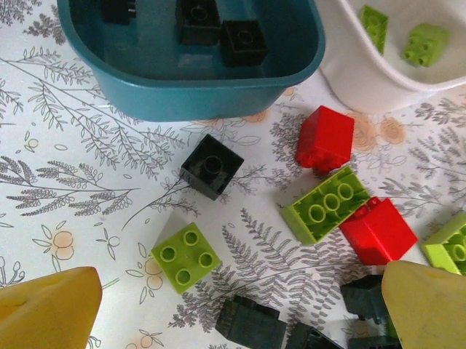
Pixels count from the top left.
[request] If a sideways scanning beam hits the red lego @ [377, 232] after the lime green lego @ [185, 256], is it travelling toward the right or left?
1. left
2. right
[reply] 2
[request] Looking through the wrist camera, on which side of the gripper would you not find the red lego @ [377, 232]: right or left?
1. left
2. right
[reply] 1
